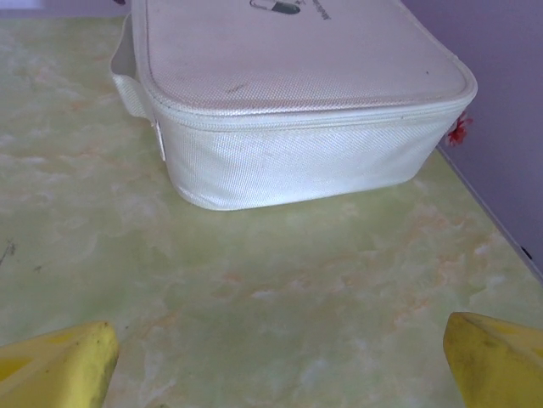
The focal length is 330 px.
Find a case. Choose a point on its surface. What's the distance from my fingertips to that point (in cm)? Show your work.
Where the fingertips would meet: at (280, 334), depth ≈ 9.3 cm
Case: at (298, 51), depth ≈ 21.7 cm
Ahead = object depth - fingertip depth = 21.7 - 9.3 = 12.4 cm
Right of the fingertips ≈ 1.4 cm
Down from the fingertips ≈ -13.7 cm
Total distance = sqrt(ahead^2 + right^2 + down^2) = sqrt(12.4^2 + 1.4^2 + (-13.7)^2) = 18.5 cm
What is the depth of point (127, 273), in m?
0.212
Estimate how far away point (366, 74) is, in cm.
21.0
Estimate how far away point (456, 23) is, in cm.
34.4
